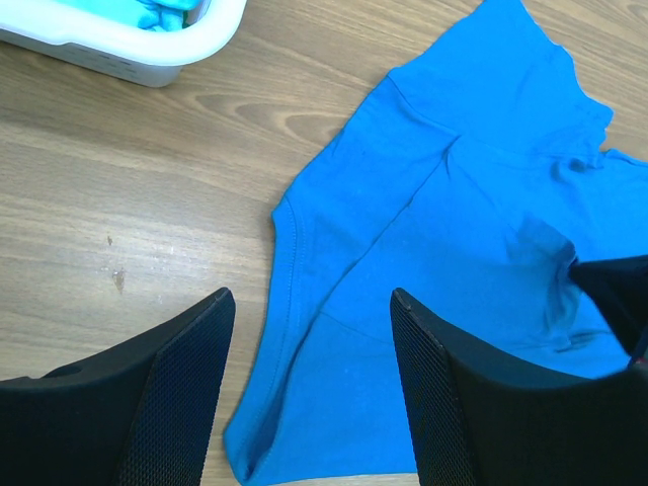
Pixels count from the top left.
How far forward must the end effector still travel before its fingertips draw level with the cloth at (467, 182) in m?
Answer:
0.170 m
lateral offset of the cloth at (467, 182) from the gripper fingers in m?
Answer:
Right: 0.123 m
